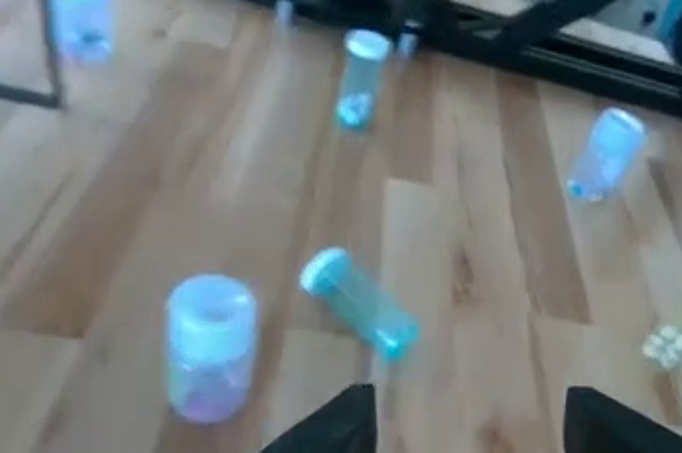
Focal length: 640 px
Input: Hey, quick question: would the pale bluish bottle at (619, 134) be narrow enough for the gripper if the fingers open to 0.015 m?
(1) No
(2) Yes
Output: 1
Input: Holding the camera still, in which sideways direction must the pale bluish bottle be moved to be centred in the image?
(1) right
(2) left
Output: 2
